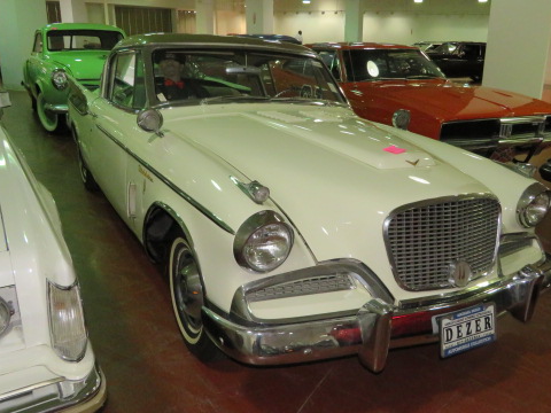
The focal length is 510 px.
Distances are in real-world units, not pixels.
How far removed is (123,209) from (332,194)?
1640mm

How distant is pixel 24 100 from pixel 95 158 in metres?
8.73

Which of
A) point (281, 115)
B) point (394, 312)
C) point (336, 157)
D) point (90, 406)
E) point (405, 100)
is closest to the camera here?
point (90, 406)

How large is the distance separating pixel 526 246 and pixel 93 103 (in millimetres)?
3204

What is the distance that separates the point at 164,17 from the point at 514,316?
89.5 ft

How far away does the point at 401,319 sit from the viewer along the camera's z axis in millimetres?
1967

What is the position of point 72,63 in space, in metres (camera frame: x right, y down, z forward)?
(-2.89, -2.05, 7.49)

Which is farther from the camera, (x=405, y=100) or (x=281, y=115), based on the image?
(x=405, y=100)

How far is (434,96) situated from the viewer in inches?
199

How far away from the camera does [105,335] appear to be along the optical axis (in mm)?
2712

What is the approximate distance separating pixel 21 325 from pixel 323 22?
26257 millimetres

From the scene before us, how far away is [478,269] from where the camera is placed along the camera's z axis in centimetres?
224

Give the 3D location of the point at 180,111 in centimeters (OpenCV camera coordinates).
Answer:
(-56, -57, 309)

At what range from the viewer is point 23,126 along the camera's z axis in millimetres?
8215

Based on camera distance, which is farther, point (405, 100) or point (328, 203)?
point (405, 100)

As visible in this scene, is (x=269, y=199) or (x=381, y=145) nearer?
(x=269, y=199)

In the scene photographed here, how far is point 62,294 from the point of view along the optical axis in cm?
160

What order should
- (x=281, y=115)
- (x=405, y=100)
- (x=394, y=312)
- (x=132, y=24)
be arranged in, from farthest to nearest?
(x=132, y=24) → (x=405, y=100) → (x=281, y=115) → (x=394, y=312)

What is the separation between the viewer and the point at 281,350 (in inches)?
74.4

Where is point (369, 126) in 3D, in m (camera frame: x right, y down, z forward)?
(0.58, -0.49, 3.11)

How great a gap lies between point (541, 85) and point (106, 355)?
25.8 ft

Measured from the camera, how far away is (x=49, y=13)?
79.9 ft

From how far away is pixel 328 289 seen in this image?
2.01m
